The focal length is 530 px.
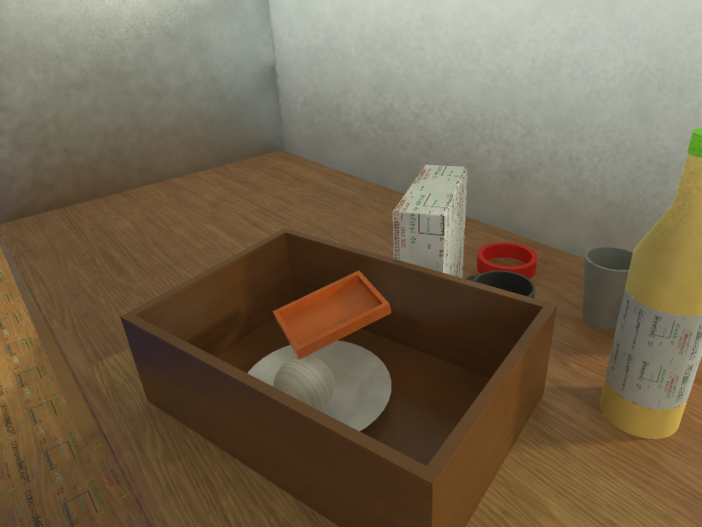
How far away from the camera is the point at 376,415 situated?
55.6 cm

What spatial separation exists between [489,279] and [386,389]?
0.194 metres

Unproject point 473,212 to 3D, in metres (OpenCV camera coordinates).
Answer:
(0.243, -0.100, 1.043)

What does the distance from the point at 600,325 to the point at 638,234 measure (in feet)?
0.637

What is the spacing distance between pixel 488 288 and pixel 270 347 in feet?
0.971

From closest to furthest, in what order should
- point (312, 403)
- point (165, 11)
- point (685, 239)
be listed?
point (685, 239)
point (312, 403)
point (165, 11)

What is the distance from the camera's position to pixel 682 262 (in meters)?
0.445

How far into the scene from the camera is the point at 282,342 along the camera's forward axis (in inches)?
27.70

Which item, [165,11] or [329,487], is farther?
[165,11]

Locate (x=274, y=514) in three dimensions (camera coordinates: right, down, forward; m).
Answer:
(-0.070, 0.229, 0.480)

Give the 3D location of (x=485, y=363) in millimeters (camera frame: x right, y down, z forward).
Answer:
(157, 116, 612)

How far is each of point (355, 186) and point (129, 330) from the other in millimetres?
746

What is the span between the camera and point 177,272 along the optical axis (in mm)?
903

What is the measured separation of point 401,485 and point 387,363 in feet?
0.901

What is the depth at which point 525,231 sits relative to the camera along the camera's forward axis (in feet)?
3.146

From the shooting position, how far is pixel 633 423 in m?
0.531

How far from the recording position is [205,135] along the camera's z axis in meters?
1.369

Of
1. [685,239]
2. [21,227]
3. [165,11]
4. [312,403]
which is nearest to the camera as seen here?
[685,239]

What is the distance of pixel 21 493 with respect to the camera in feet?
4.305

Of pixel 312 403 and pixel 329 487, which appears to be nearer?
pixel 329 487

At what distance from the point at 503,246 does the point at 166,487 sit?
61.6cm

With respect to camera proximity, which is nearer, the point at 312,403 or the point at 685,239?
the point at 685,239

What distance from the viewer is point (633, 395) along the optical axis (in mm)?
518
